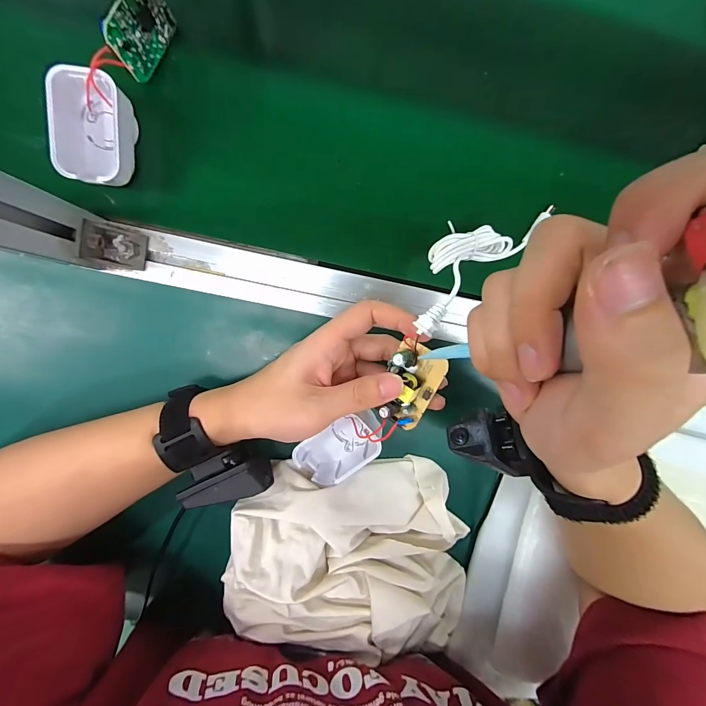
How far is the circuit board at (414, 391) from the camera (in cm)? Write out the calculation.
Opposite edges: (427, 348), (382, 418)
True size ≈ 5.8 cm
Size in the image = √((427 − 382)² + (418 − 348)²) = 83 px
Focal length ≈ 350 px
Depth = focal length × true size / size in the image = 350 × 5.8 / 83 = 24.5 cm
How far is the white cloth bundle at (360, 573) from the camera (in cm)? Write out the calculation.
Opposite edges: (221, 577), (465, 577)
True size ≈ 20.0 cm
Size in the image = 465 − 221 = 244 px
Depth = focal length × true size / size in the image = 350 × 20.0 / 244 = 28.7 cm
